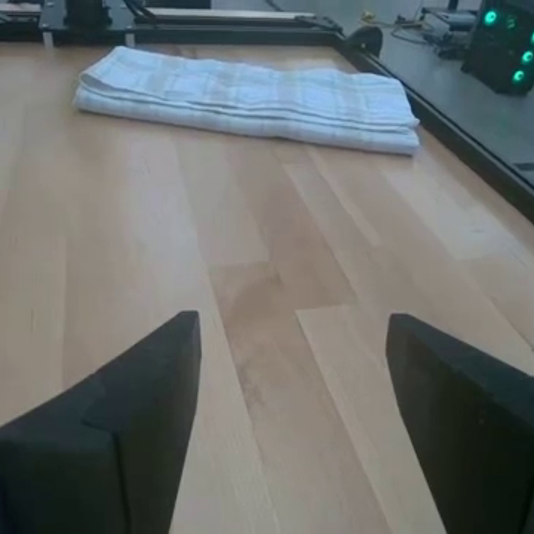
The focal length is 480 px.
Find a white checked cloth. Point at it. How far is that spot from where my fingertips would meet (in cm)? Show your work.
Where the fingertips would meet: pixel (288, 345), depth ≈ 10.9 cm
White checked cloth: pixel (325, 106), depth ≈ 50.9 cm
Forward = object depth - fingertip depth = 50.9 - 10.9 = 40.0 cm
Right of the fingertips ≈ 7.9 cm
Down from the fingertips ≈ -18.6 cm
Total distance = √(forward² + right² + down²) = √(40.0² + 7.9² + (-18.6)²) = 44.8 cm
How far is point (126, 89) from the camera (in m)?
0.50
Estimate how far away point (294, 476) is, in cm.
22.4
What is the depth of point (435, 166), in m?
0.47
